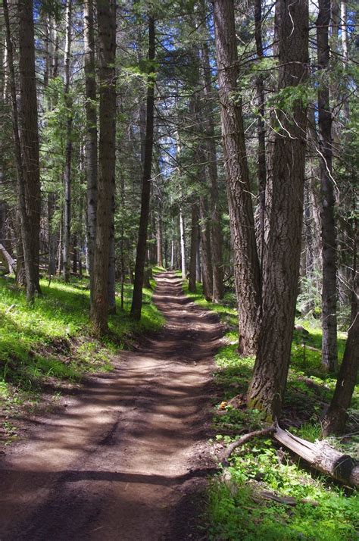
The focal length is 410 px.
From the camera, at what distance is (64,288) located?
1512 centimetres

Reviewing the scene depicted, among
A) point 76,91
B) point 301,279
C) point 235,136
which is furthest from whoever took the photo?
point 301,279

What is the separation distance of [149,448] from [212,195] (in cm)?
1475

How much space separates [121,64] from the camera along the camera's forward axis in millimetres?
12547

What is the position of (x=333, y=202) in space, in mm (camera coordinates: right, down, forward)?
(3614, -1590, 9562)

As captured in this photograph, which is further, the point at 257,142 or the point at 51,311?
the point at 257,142

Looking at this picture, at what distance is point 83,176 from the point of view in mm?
21359

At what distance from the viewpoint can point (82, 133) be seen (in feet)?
37.7

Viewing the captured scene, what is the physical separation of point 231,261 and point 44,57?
15353mm

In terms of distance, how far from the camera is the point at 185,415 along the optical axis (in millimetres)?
6477

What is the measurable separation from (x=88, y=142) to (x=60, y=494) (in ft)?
33.4

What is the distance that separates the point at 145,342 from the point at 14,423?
22.8 ft

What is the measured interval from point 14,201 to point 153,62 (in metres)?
11.9

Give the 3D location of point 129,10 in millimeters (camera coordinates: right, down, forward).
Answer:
(-1409, -7256, 11406)

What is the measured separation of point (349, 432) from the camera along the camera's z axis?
5859 millimetres

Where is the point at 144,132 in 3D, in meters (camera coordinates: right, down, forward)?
(-1.71, -6.66, 19.77)

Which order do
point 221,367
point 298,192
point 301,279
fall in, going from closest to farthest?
point 298,192 < point 221,367 < point 301,279

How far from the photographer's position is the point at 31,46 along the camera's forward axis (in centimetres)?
1131

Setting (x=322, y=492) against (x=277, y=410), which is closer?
(x=322, y=492)

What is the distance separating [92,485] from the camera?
13.5 ft

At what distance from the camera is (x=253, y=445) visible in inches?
203

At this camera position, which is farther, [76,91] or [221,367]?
[76,91]

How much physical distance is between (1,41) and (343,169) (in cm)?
1584
